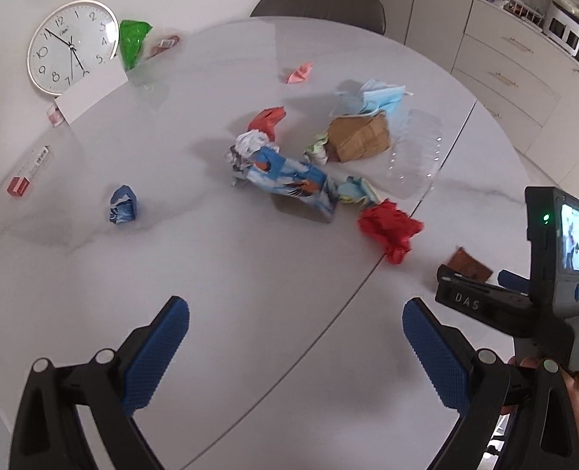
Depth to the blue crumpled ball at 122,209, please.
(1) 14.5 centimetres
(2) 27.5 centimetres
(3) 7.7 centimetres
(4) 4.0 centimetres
(2) 27.5 centimetres
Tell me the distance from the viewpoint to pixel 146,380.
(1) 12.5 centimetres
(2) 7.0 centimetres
(2) 7.0 centimetres
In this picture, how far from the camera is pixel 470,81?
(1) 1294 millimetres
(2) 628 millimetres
(1) 1294 millimetres
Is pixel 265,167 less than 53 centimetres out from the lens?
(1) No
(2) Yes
(2) Yes
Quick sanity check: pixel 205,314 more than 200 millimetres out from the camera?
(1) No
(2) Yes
(2) Yes
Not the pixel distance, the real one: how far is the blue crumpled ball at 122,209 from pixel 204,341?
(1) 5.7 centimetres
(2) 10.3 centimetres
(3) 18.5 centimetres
(3) 18.5 centimetres
